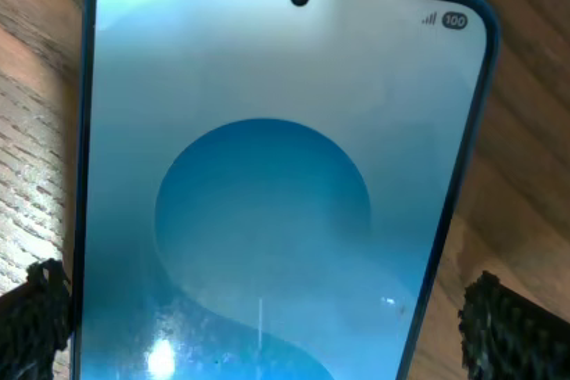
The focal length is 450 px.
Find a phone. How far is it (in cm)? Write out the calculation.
Location: (285, 79)
Edge pixels: (79, 166), (460, 182)
Apparent size = sqrt((460 - 79)^2 + (182 - 166)^2) = 381 px
Actual size: about 8.0 cm
Distance = focal length * actual size / apparent size = 450 * 8.0 / 381 = 9.4 cm
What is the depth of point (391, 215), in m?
0.097
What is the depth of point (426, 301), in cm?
10.5
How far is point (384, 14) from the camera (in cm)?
8.7
